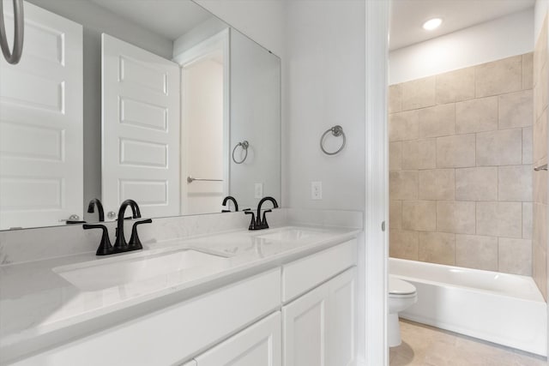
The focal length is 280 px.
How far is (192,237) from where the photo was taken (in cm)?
128

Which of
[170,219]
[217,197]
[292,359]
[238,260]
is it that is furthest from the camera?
[217,197]

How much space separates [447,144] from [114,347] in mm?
3043

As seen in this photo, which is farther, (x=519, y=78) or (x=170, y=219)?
(x=519, y=78)

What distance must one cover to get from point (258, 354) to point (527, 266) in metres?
2.63

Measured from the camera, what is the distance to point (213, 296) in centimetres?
73

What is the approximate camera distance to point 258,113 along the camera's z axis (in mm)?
1747

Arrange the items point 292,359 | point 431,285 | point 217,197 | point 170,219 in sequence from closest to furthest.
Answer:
point 292,359 < point 170,219 < point 217,197 < point 431,285

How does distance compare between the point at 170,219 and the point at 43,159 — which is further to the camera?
the point at 170,219

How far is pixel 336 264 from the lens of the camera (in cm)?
130

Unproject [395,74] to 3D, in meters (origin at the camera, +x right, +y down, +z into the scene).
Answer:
(1.33, -1.20, 3.04)

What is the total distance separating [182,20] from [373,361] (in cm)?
197

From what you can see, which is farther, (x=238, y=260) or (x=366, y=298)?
(x=366, y=298)

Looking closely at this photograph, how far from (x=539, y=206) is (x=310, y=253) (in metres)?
2.02

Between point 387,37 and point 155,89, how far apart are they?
1.25 m

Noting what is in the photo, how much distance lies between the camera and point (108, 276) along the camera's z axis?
32.5 inches

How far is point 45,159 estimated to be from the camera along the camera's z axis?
0.88m

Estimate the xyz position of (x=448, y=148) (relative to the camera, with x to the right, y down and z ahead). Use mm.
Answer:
(1703, -336, 2709)

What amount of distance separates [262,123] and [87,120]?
0.99m

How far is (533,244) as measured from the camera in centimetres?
227

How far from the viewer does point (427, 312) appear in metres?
2.20

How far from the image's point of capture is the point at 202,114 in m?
1.42

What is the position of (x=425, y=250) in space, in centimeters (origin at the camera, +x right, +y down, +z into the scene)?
(155, 69, 283)
